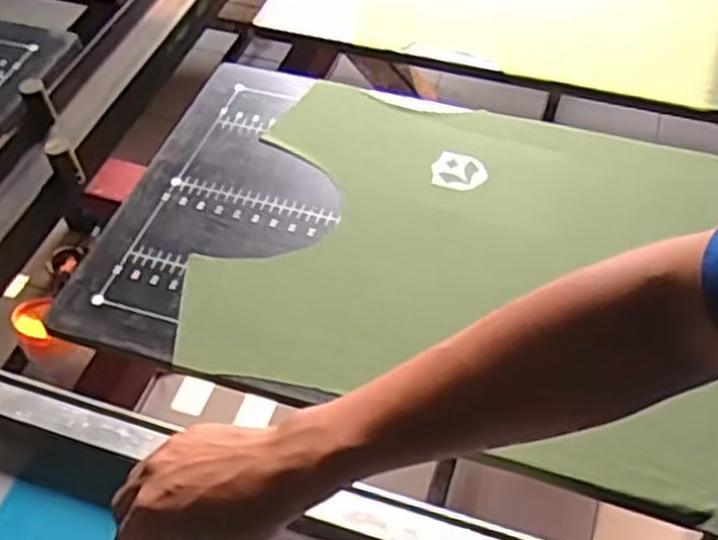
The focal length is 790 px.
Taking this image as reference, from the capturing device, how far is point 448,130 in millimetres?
885

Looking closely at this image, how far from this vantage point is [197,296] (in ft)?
2.462

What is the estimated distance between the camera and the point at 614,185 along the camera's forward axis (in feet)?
2.743

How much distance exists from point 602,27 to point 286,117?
33.16 inches

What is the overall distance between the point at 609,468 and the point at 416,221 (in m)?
0.304

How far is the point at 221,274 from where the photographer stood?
77.3 centimetres

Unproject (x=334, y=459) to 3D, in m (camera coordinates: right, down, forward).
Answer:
(-0.014, 0.108, 0.452)

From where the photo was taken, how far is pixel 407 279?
78.3 cm

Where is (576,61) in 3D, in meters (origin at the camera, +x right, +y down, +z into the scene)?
(0.435, -0.417, 1.575)

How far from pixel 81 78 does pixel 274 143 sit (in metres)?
0.253

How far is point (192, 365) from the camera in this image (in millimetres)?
696

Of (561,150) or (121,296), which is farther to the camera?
(561,150)

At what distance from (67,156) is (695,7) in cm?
110.1

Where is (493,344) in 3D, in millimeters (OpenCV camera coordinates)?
(74, 41, 435)

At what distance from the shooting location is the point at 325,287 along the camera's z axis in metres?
0.773

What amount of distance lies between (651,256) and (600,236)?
0.391 m

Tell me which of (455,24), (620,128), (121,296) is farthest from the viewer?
(455,24)

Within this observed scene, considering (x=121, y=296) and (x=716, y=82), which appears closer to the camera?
(x=121, y=296)

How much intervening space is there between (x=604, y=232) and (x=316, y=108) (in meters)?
0.351

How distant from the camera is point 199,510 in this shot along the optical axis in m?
0.461

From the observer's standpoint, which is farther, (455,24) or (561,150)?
(455,24)

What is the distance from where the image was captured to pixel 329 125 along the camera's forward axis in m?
0.897

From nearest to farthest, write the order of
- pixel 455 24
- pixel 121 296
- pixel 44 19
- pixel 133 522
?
pixel 133 522 < pixel 121 296 < pixel 44 19 < pixel 455 24
